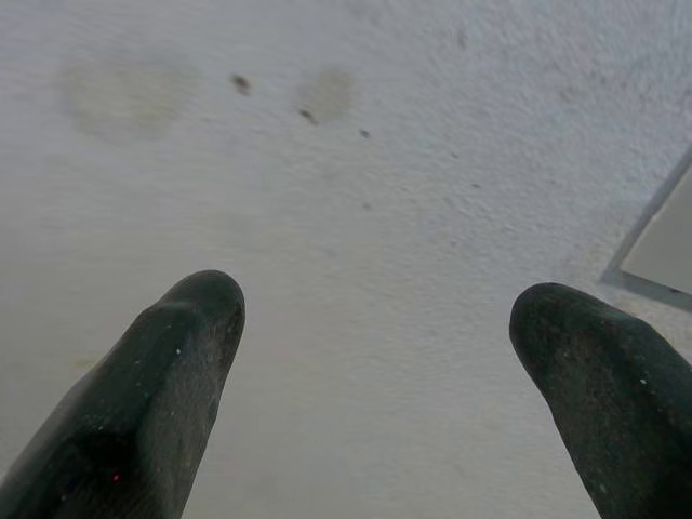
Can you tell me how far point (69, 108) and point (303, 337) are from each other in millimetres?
159

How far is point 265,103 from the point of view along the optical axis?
0.186m

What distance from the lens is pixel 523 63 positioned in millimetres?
159

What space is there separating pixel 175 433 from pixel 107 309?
0.221 m

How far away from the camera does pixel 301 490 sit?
0.285m

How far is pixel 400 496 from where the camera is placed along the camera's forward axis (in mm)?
266

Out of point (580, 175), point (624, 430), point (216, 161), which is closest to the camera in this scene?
point (624, 430)

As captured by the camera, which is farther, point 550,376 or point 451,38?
point 451,38

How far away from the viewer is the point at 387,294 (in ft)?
0.692

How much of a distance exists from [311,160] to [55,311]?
19.6 cm

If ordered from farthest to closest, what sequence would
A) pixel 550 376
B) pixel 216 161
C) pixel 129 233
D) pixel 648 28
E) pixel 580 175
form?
pixel 129 233 > pixel 216 161 > pixel 580 175 > pixel 648 28 > pixel 550 376

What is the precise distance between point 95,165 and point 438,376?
203 mm

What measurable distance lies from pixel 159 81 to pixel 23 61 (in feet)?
0.231

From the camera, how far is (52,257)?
0.815 feet

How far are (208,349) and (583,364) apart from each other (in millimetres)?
66

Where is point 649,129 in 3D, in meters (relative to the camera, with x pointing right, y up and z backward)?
(0.107, 0.046, -0.158)

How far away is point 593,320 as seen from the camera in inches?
3.02

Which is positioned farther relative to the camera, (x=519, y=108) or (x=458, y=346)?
(x=458, y=346)

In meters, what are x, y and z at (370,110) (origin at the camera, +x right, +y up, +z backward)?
(0.007, 0.059, -0.178)

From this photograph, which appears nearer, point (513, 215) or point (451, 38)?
point (451, 38)

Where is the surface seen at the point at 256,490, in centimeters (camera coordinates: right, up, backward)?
(-6.6, -15.9, -29.5)

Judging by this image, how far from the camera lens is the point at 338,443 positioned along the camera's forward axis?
0.260 m

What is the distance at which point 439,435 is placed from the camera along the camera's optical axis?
240 millimetres
